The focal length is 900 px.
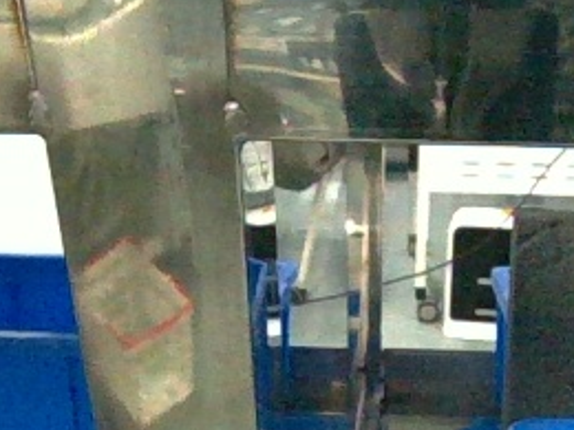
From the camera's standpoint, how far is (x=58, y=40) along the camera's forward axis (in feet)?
0.54

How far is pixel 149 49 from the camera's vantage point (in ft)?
0.53

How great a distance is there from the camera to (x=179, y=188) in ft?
0.56

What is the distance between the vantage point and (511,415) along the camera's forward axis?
1.590 ft

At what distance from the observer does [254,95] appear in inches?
6.43

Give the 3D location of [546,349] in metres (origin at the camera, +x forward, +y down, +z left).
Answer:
(0.472, 0.073, -0.141)

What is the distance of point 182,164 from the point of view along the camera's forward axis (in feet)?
0.56

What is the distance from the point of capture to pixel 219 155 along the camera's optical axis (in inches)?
6.62

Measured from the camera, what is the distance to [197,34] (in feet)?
0.53

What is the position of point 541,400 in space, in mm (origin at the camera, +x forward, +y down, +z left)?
(476, 102, -141)

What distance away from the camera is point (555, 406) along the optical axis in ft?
1.56
